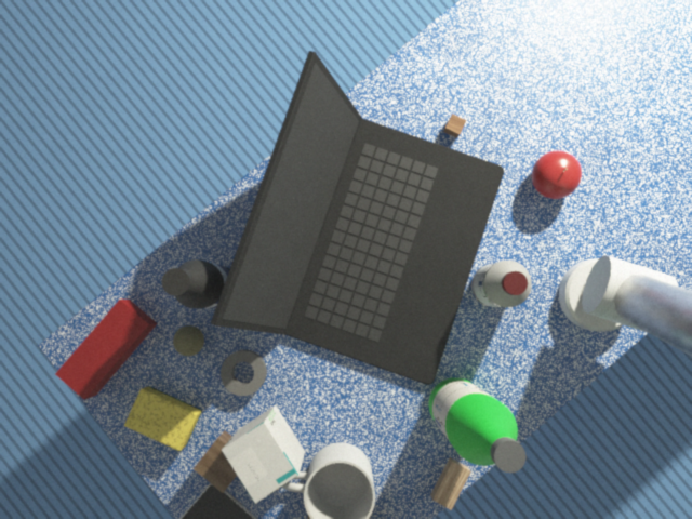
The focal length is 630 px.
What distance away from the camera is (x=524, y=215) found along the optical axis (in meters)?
0.917

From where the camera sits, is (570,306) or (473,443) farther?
(570,306)

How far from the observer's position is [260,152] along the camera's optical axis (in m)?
1.572

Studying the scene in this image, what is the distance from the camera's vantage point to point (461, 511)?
151.5 cm

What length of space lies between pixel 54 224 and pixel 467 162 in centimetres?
110.7

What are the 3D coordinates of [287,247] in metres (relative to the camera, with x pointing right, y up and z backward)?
(-0.076, 0.016, -0.810)

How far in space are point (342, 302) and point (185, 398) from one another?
26.2cm

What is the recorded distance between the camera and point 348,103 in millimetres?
854

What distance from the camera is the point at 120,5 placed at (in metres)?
1.596

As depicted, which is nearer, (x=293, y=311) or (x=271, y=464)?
(x=271, y=464)

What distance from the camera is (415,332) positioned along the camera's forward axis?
89.4 centimetres

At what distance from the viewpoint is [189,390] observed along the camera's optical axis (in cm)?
90.1

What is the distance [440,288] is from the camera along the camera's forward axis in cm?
89.8

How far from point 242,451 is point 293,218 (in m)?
0.294

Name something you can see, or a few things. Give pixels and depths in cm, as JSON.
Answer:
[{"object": "mug", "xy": [337, 483], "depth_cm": 88.8}, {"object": "box", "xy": [265, 454], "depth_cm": 77.4}, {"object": "bottle", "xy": [477, 425], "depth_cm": 67.5}]

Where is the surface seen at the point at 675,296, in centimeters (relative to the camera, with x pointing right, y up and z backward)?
(33.1, -3.7, -63.5)

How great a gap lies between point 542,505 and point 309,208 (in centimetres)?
107.7
